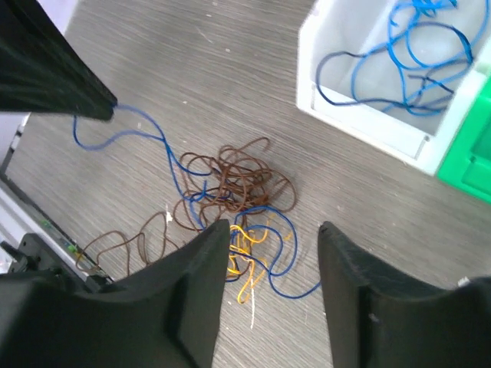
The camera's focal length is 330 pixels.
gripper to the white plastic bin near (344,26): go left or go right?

right

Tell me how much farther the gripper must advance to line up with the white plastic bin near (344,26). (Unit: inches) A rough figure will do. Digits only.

7

